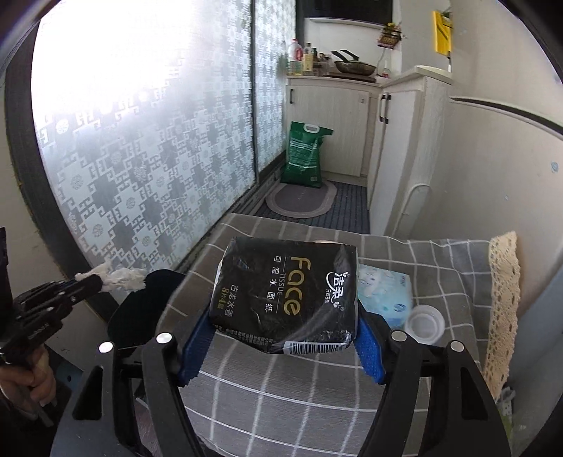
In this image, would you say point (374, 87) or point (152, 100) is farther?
point (374, 87)

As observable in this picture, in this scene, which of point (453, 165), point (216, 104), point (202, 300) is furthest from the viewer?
point (216, 104)

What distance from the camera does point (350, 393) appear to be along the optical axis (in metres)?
0.114

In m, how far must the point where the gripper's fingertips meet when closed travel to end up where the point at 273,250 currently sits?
0.033

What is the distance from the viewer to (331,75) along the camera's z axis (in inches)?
40.26

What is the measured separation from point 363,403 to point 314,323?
82mm

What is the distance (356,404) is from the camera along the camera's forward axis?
0.105m

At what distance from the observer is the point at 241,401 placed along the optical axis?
11.5 centimetres

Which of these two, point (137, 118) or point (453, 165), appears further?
point (137, 118)

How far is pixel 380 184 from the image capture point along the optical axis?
31.79 inches

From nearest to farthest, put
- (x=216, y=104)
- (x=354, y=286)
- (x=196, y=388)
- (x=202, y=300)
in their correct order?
1. (x=354, y=286)
2. (x=196, y=388)
3. (x=202, y=300)
4. (x=216, y=104)

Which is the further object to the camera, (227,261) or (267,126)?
(267,126)

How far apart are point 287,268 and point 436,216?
0.432 meters

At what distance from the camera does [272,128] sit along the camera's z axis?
4.088ft

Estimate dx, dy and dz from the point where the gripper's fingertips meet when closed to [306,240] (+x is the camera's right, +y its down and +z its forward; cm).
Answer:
(2.8, -3.3, 11.5)

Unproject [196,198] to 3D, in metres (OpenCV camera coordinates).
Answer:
(-0.280, -0.128, 0.672)

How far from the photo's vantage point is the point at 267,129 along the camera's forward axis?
3.865 feet

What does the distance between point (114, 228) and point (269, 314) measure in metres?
0.468

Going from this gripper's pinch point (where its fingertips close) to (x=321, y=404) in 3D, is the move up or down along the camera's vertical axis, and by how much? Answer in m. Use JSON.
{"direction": "down", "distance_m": 0.073}

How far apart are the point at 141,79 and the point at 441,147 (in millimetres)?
708

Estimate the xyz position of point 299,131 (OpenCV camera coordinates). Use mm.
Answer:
(119, -675, 1258)

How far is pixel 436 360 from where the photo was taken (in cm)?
5.9

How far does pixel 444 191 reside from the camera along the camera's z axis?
1.120 ft

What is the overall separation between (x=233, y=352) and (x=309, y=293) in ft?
0.281

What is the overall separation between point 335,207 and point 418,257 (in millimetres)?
993

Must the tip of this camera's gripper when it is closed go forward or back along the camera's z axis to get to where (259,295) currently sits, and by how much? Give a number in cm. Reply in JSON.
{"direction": "back", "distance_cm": 2.6}

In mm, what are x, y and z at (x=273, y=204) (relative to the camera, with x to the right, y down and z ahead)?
(-43, -181, 1183)
